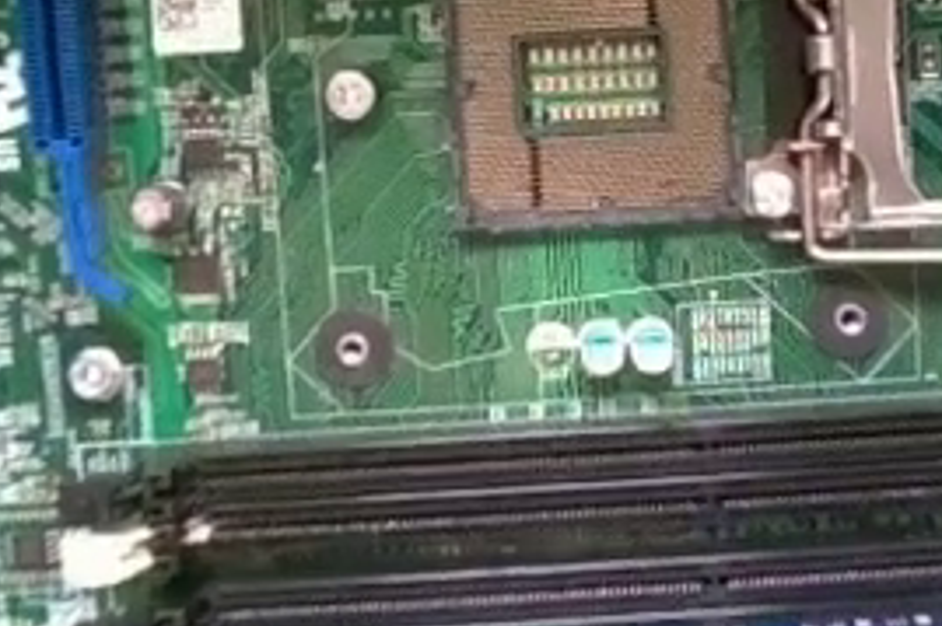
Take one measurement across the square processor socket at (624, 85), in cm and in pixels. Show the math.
Actual size: about 4.0 cm
Opposite edges: (457, 89), (727, 83)
Size in pixels = sqrt((727 - 457)^2 + (89 - 83)^2) = 270 px
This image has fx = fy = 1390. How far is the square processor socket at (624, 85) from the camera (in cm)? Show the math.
Depth = focal length * actual size / size in pixels = 1390 * 4.0 / 270 = 20.6 cm
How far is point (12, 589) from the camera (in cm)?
21.1
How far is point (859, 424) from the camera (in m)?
0.205
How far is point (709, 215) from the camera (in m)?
0.205
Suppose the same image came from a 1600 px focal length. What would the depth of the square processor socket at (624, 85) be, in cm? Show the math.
Depth = focal length * actual size / size in pixels = 1600 * 4.0 / 270 = 23.7 cm
